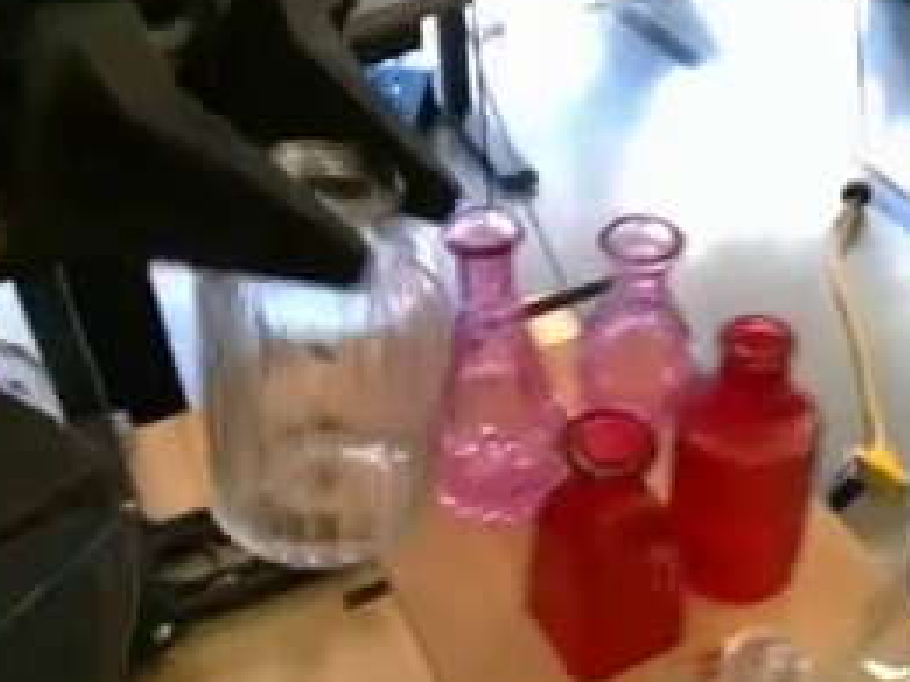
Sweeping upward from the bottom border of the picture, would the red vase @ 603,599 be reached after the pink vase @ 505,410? no
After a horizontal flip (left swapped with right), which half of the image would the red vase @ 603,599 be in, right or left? left
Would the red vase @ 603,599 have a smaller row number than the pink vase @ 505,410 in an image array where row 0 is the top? no
